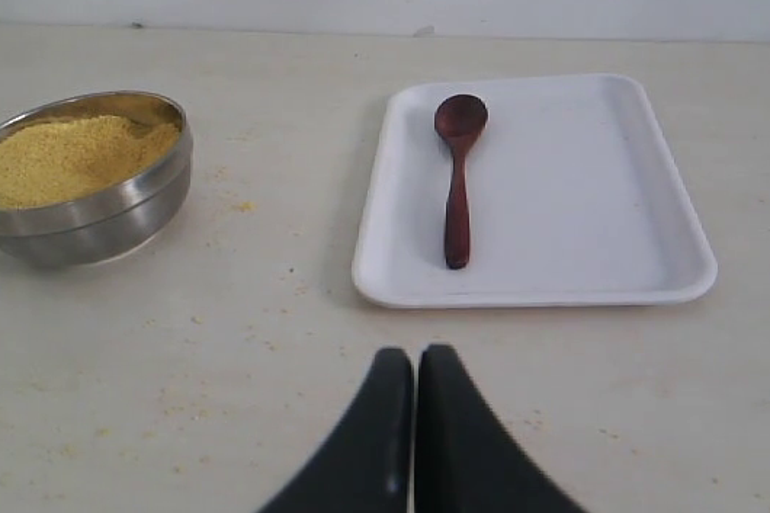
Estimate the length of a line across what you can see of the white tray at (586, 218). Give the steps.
Physical size ≈ 19.6 cm
Opposite edges: (367, 194), (683, 188)
Size in the image = sqrt((683 - 367)^2 + (194 - 188)^2) = 316 px
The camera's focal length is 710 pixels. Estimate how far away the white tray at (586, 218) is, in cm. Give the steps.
Distance from the camera = focal length * physical size / size in the image = 710 * 19.6 / 316 = 44.0 cm
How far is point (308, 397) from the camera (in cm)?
34.5
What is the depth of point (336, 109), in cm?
58.7
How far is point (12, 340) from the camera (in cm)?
39.6
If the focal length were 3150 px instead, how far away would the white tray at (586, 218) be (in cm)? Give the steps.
Distance from the camera = focal length * physical size / size in the image = 3150 * 19.6 / 316 = 195.4 cm
